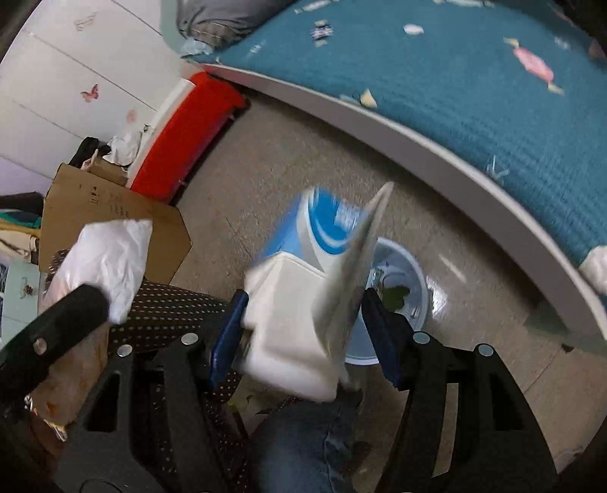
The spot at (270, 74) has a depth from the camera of 504mm.
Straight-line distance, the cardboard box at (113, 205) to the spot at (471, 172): 1251mm.
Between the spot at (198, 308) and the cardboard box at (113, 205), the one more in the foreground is the spot at (198, 308).
